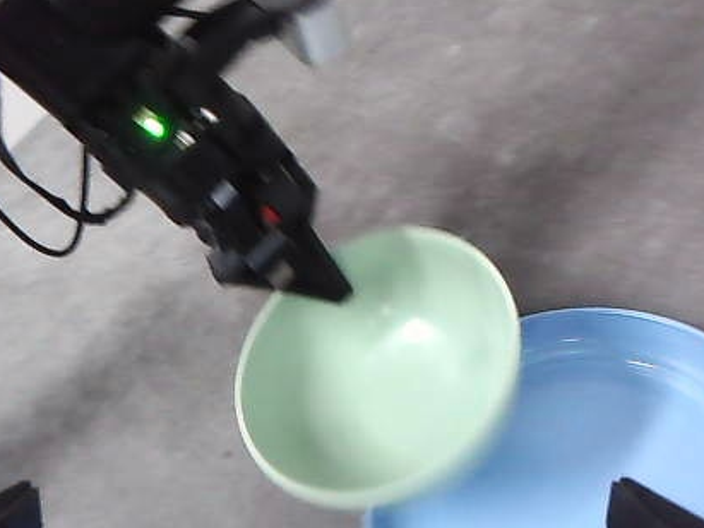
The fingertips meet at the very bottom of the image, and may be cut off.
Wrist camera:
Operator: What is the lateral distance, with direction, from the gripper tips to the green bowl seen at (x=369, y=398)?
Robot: right 0.9 in
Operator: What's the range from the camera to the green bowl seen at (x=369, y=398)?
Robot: 15.9 in
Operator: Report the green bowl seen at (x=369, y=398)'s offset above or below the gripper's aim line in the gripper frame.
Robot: down 4.4 in
